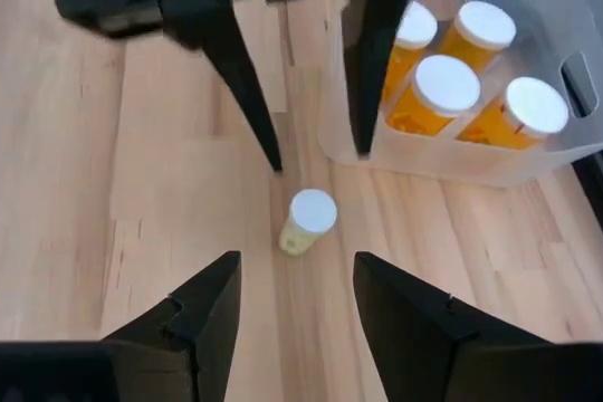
With x counting up from the image's left edge, would assigning the white cap at (444, 83)'s x to the small pale bottle at (313, 208) by mistake give an x that is too large or too small?
too large
Which way, left or right in the camera view, would the white cap at (444, 83) need to slide to close the horizontal gap with the small pale bottle at (313, 208)?
left
If detections are sorted by top-left-origin y in descending order, which comes first, the small pale bottle at (313, 208) or the white cap at (444, 83)?
the small pale bottle
